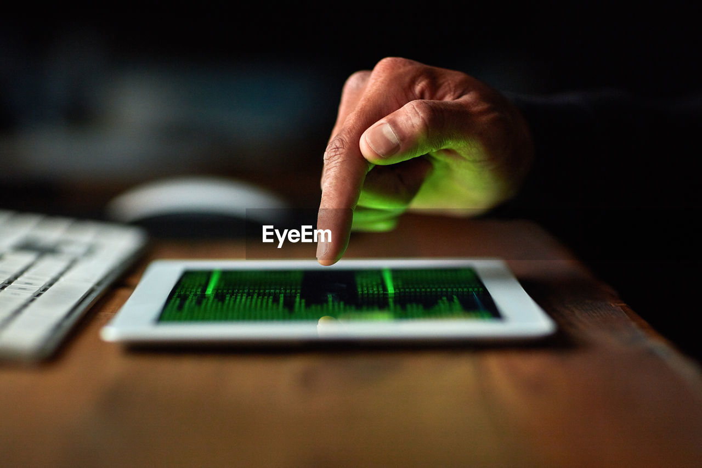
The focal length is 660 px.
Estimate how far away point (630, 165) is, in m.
0.473
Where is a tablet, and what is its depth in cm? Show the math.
Location: (329, 304)
Edges: (118, 311), (533, 300)
Size in the image = sqrt((533 - 118)^2 + (311 - 300)^2) = 415 px
Real size: about 18.5 cm
Depth = focal length * real size / size in the image = 660 * 18.5 / 415 = 29.4 cm
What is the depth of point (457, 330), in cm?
27.5
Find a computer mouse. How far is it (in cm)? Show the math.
Location: (198, 207)
Edges: (105, 207), (288, 207)
Size in the image = 288 - 105 = 183 px
Real size: about 11.9 cm
Depth = focal length * real size / size in the image = 660 * 11.9 / 183 = 42.9 cm
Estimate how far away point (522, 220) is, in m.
0.455
